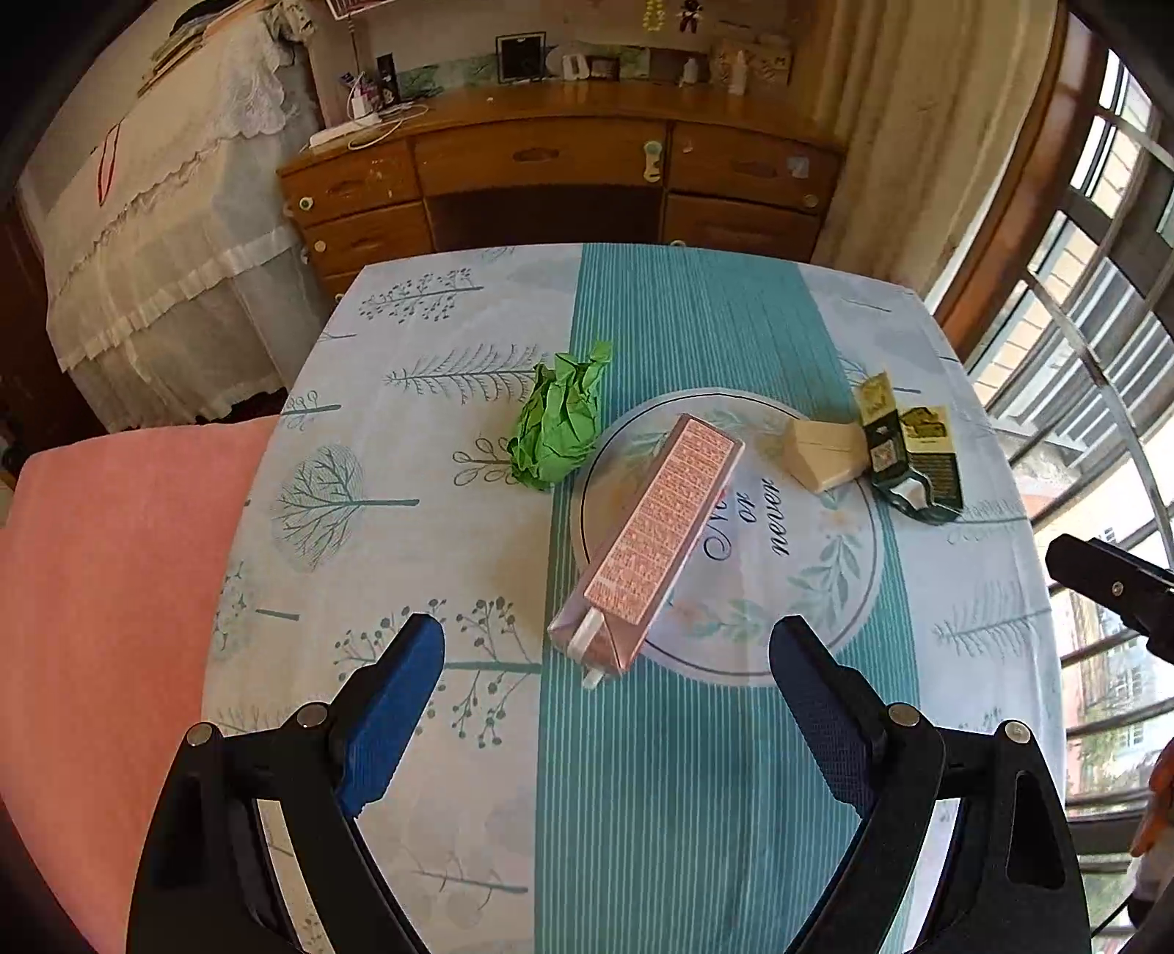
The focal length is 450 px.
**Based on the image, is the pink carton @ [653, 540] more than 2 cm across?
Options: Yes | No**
Yes

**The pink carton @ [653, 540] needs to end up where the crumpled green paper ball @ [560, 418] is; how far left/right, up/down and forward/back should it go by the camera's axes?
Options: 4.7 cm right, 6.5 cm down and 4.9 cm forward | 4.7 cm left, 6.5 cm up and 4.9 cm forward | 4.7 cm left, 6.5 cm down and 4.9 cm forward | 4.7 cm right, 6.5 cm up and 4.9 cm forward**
4.7 cm left, 6.5 cm up and 4.9 cm forward

